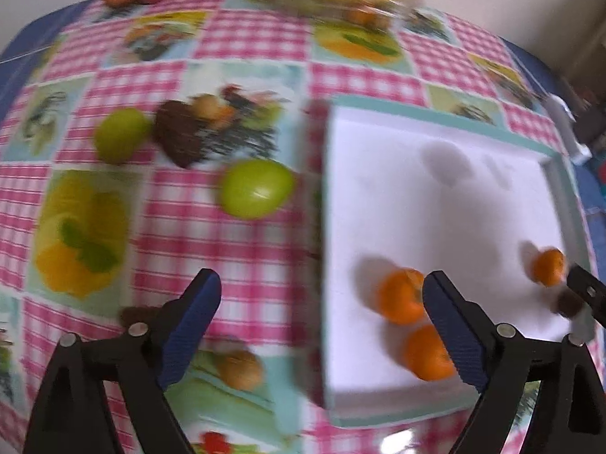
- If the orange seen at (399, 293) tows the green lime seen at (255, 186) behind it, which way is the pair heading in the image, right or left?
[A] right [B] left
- A
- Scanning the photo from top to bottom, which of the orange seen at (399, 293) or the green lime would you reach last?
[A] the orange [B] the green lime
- A
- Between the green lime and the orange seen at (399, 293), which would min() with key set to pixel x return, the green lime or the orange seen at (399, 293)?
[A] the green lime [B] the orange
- A
